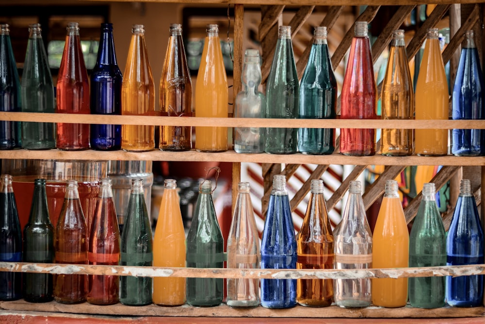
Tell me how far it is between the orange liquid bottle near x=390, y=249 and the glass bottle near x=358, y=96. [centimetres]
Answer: 29.6 cm
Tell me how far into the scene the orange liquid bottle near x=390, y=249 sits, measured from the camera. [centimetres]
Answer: 162.2 cm
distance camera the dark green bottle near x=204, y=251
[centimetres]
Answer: 164.1 cm
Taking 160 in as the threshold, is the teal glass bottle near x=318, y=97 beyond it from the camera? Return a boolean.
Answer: False
